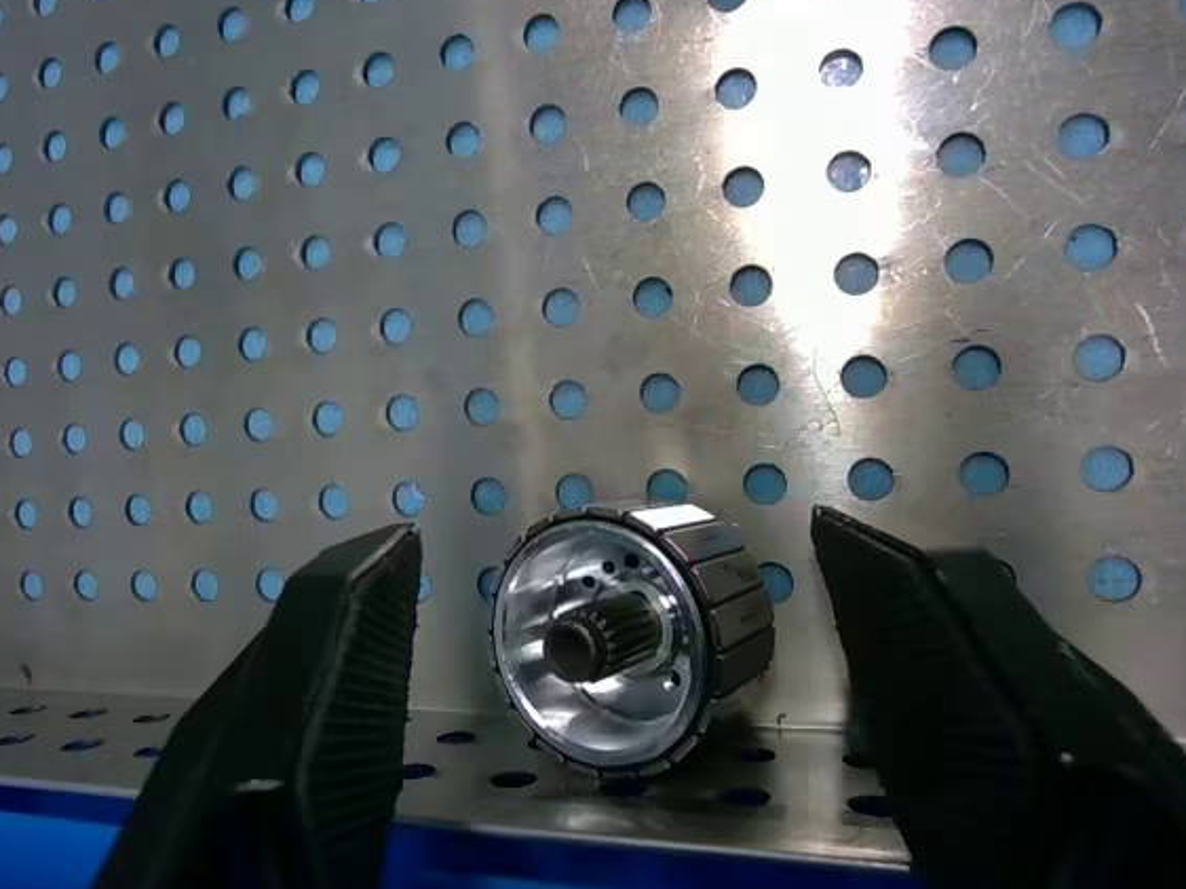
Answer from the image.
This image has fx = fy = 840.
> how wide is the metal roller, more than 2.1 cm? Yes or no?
yes
